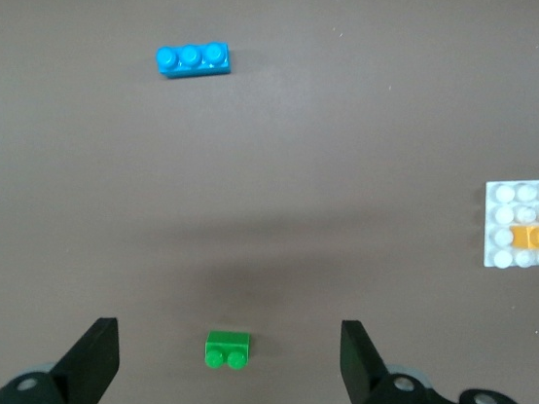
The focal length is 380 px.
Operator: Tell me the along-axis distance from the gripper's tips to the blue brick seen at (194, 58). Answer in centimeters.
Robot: 34 centimetres
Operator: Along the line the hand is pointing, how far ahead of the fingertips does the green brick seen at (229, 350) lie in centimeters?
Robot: 36 centimetres
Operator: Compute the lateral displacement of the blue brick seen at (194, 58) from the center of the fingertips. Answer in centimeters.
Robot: left: 7 centimetres
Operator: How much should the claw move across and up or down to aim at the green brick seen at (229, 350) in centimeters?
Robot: left: 3 centimetres, down: 21 centimetres
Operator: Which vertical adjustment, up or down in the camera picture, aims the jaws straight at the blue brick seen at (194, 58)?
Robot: up
